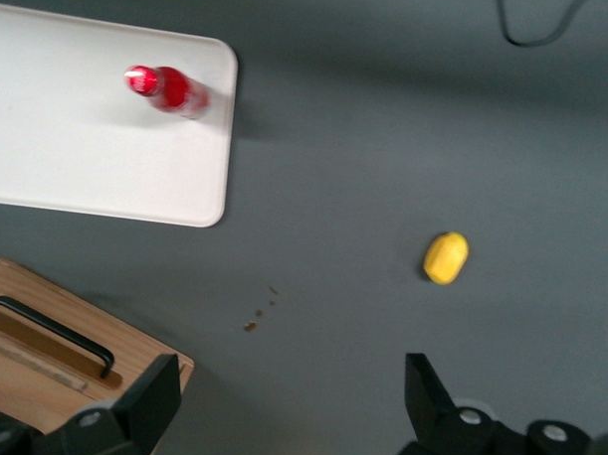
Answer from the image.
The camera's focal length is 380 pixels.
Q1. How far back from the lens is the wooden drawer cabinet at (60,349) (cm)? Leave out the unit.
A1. 48.7

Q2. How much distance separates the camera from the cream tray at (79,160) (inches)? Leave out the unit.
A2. 22.2

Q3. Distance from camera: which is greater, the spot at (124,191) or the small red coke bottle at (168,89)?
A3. spot at (124,191)

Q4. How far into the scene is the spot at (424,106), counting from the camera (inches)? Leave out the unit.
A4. 22.3

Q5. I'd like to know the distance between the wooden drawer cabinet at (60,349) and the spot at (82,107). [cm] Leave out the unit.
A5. 33.1

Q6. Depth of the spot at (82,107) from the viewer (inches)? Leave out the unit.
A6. 21.6

